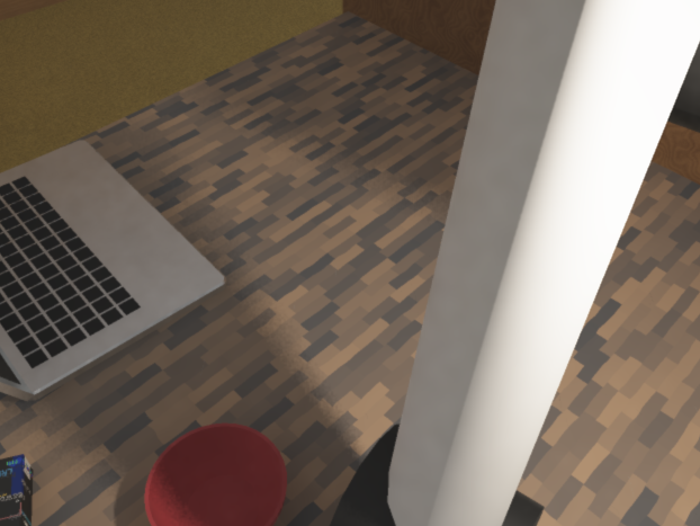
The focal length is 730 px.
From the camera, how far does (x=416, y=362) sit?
14.95 inches

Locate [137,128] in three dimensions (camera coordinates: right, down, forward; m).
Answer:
(-0.275, -0.174, 0.951)

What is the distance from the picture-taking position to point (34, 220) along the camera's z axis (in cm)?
81.3

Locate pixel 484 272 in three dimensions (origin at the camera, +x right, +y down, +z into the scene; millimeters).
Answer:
(56, 4, 304)

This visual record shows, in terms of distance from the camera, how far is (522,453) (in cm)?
37.7

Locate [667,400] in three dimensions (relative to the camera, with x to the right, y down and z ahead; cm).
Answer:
(29.6, 12.8, 67.4)

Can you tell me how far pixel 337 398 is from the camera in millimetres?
674

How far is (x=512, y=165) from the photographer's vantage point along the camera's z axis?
10.70 inches

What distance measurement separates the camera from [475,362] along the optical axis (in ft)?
1.084

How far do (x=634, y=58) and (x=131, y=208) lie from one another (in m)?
0.684

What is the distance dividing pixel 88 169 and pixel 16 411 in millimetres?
323

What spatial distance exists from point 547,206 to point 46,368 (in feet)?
1.803

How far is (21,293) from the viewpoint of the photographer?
0.740m

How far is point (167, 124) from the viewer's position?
37.74 inches

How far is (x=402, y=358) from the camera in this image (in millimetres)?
704
